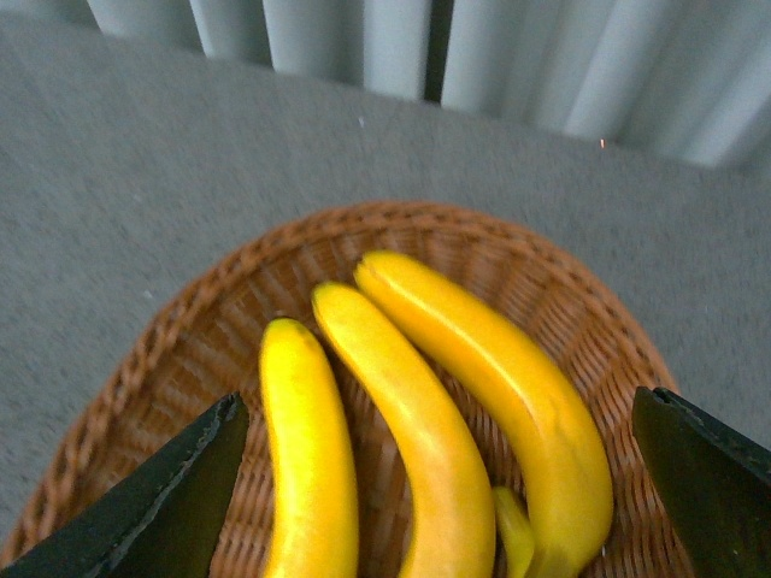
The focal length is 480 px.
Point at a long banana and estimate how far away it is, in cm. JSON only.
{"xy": [315, 542], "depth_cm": 19.5}
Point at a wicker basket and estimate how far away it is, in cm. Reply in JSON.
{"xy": [194, 355], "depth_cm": 24.2}
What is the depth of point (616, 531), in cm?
20.7
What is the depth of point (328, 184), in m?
0.380
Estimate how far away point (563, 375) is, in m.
0.238
